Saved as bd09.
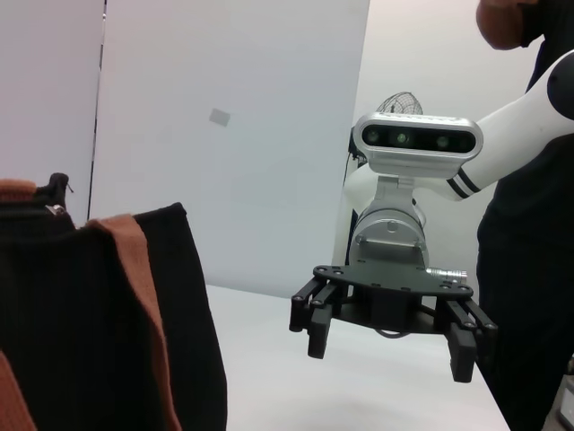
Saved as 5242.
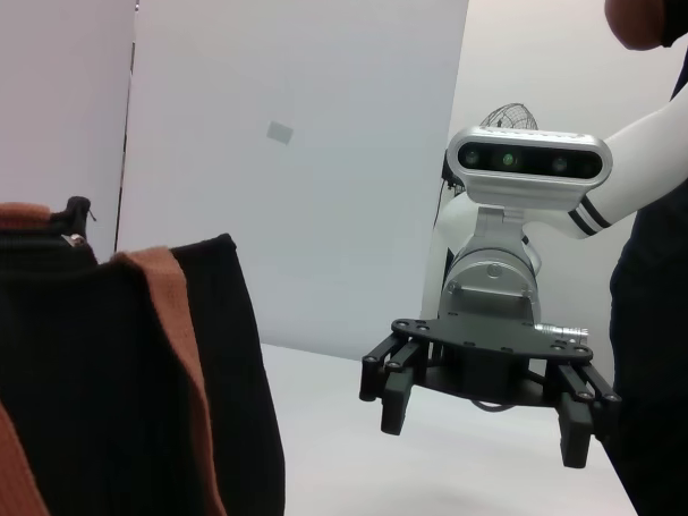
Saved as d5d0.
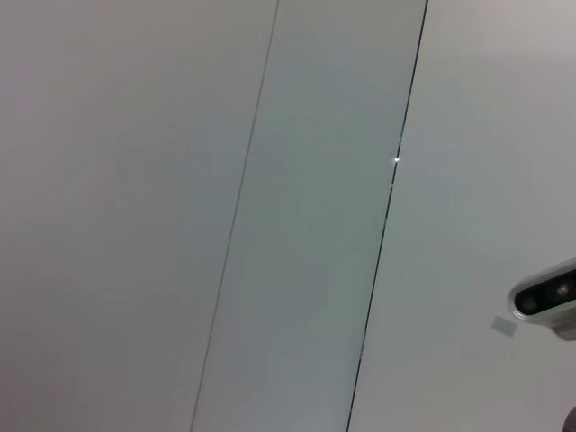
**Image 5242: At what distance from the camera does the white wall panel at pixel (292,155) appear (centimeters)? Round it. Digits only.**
84

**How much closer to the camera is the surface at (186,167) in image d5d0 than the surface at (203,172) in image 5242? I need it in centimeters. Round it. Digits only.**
36

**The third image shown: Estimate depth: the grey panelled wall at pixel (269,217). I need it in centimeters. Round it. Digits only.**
61

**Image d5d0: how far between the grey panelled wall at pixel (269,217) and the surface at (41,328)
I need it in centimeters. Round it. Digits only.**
28

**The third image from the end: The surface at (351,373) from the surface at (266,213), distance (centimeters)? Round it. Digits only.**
32

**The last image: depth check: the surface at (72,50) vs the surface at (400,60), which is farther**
surface at (400,60)

